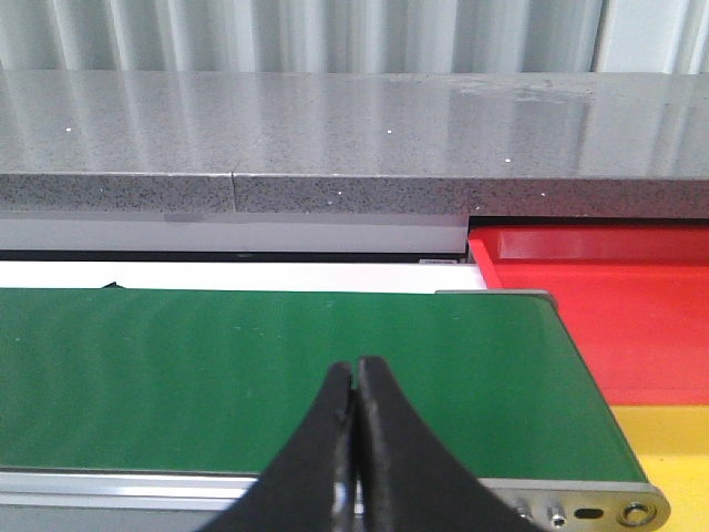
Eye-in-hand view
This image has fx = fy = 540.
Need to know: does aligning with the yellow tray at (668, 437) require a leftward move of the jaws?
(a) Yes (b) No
b

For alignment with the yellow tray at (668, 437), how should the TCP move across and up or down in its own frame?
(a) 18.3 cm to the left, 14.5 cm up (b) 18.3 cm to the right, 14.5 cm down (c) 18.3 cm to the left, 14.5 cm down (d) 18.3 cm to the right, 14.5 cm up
b

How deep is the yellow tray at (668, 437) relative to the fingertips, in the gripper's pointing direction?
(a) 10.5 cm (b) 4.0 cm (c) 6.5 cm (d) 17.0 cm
d

